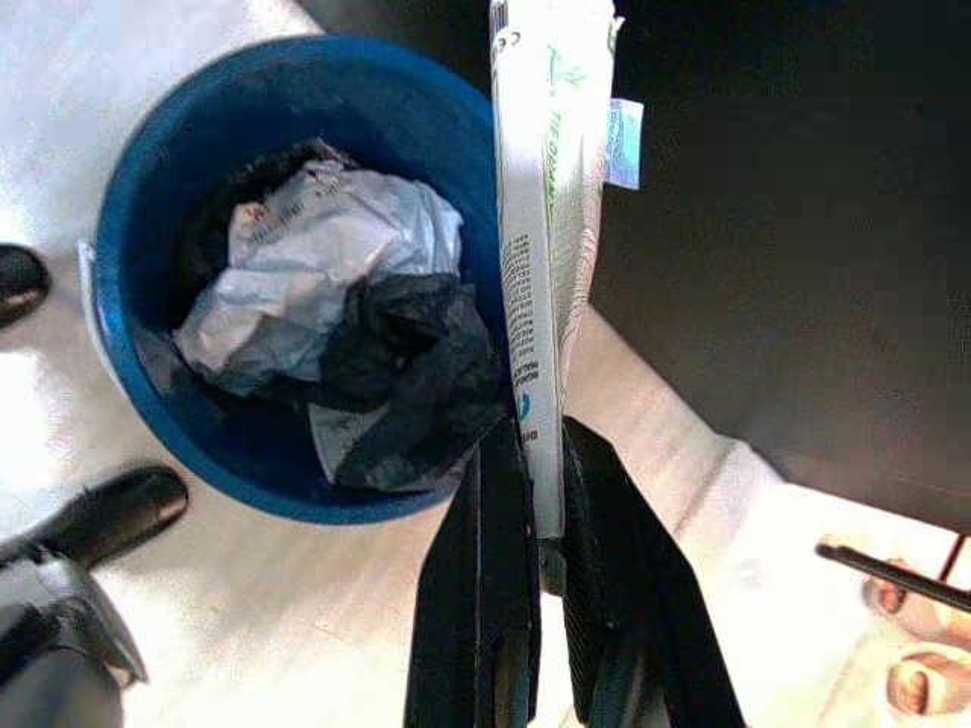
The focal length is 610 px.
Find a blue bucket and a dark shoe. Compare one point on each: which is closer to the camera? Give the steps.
Blue bucket: at (375, 99), depth ~ 42.0 cm
Dark shoe: at (25, 281), depth ~ 50.4 cm
Depths: 42.0 < 50.4
Closer: blue bucket
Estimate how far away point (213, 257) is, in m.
0.43
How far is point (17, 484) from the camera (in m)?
0.53
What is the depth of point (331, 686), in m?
0.65
